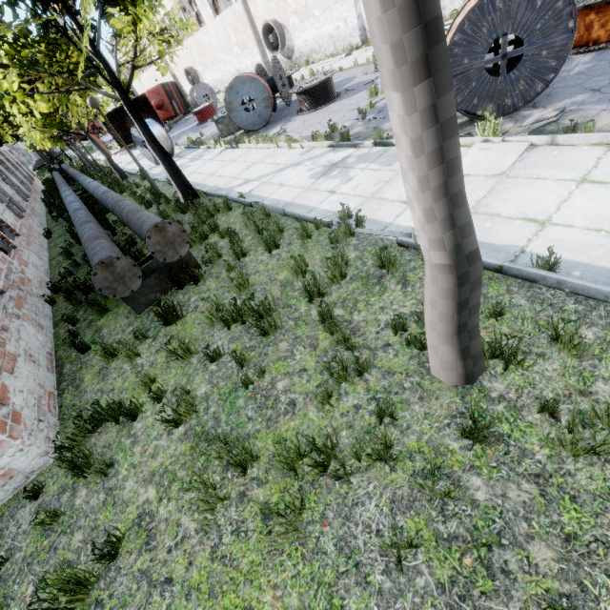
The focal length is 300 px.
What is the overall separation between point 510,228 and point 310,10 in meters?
24.8

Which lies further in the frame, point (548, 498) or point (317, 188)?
point (317, 188)

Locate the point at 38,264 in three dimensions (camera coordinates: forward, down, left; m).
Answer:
(10.12, -1.34, 8.84)

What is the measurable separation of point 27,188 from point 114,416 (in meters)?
27.4

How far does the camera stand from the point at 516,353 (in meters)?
2.71

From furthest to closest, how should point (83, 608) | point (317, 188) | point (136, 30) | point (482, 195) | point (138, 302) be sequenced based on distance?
1. point (136, 30)
2. point (317, 188)
3. point (138, 302)
4. point (482, 195)
5. point (83, 608)

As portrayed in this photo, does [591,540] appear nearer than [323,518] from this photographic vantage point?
Yes

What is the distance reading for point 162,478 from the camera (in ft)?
11.0

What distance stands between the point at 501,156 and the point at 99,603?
779 cm

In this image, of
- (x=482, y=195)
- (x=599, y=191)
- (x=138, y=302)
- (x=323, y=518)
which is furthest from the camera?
(x=138, y=302)

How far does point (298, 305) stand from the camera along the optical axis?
14.9 feet

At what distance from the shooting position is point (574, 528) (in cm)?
201

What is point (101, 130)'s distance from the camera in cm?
7838

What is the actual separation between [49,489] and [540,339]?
591 centimetres

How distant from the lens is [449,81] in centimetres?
139

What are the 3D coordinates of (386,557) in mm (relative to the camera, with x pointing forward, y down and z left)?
(2244, 1855, -600)

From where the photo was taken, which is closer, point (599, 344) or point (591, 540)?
point (591, 540)

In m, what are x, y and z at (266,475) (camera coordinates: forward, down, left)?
(2.98, 1.66, 0.38)

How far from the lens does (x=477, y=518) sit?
2211mm

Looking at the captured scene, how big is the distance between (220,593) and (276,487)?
0.84m

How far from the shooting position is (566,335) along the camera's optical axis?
9.38 feet

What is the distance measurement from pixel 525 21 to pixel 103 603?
32.0ft

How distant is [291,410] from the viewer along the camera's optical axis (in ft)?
11.1
